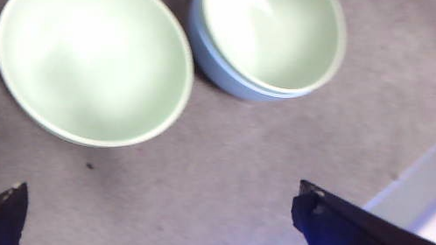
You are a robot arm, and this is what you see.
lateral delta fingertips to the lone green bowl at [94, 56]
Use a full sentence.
Compared with the fingertips, the lone green bowl at [94, 56] sits off to the side by 2.2 inches left.
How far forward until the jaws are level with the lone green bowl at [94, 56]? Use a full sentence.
The gripper's remaining advance to be level with the lone green bowl at [94, 56] is 8.3 inches.
